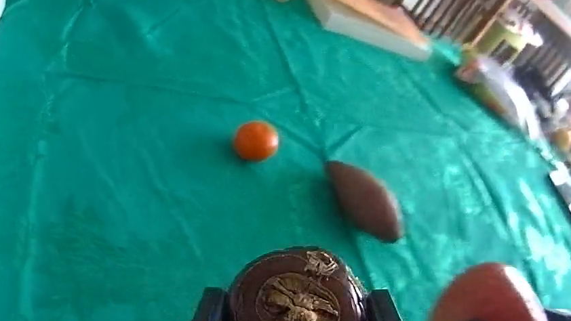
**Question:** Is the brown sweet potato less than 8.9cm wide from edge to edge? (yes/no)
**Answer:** Yes.

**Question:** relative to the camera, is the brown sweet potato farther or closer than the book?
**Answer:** Closer.

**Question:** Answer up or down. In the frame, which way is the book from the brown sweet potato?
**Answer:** Up.

